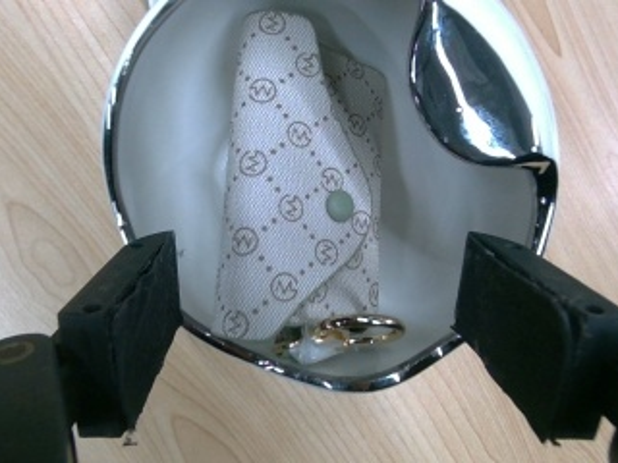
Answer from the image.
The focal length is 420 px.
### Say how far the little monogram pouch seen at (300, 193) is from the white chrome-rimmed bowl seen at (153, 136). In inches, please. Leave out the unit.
2.1

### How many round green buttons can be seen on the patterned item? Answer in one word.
One

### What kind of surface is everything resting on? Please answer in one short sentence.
It is a light wood-grain surface.

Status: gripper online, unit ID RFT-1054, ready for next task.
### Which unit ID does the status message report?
RFT-1054

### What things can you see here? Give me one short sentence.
A patterned pouch with a gold-coloured ring sits in a white bowl with a shiny silver rim, between two black gripper fingers.

